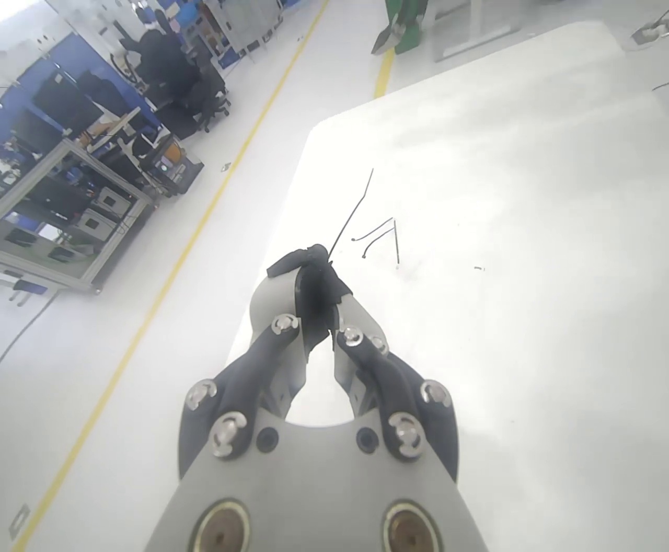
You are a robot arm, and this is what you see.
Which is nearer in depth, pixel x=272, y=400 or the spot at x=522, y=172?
pixel x=272, y=400
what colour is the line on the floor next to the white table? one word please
yellow
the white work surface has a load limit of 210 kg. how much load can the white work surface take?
the white work surface can take up to 210 kg.
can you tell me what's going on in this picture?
a robot gripper is holding a thin black strand over a white surface with a few more dark strands lying on it, in a workspace with a yellow line on the floor and equipment and a chair off to the left.
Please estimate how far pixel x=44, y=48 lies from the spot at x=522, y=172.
~496.1 centimetres
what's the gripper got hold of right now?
a thin black wire or tie
